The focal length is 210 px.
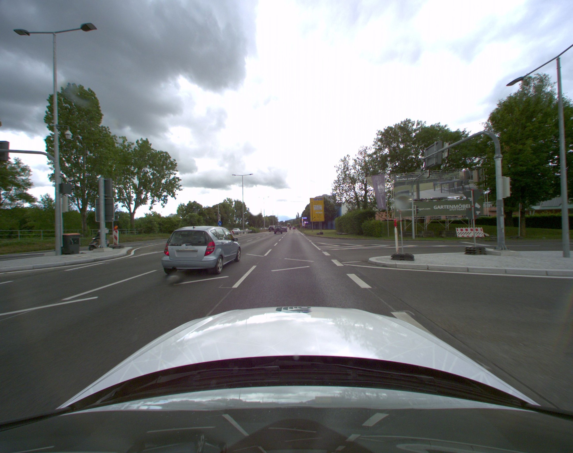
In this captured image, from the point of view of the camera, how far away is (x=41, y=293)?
5261mm

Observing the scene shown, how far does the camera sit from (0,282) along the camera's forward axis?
20.5 feet

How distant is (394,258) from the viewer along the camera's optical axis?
8.62 meters

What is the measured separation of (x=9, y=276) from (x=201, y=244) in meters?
7.04

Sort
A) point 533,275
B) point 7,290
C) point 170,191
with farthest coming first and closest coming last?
point 170,191
point 533,275
point 7,290

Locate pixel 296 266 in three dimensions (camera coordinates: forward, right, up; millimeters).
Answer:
(8477, 221, -1599)

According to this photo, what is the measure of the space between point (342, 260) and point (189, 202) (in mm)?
72228

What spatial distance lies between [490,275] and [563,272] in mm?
2040

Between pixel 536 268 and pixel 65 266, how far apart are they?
673 inches

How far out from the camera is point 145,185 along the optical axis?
44406 millimetres

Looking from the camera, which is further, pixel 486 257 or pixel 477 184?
pixel 477 184

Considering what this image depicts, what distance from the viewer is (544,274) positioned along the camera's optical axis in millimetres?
6619

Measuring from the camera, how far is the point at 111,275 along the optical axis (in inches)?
282

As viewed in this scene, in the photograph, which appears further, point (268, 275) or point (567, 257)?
point (567, 257)

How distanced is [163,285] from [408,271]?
25.1ft

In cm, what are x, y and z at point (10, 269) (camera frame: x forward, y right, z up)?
(767, -1002, -155)

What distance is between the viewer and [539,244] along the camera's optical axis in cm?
1531

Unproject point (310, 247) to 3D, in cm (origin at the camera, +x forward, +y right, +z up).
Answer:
(1570, 147, -159)

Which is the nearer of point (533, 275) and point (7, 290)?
point (7, 290)

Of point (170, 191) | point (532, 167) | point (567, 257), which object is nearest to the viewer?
point (567, 257)

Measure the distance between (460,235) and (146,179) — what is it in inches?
1990

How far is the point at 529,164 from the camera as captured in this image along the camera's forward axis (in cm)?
1693

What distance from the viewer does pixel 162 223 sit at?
46.6 m
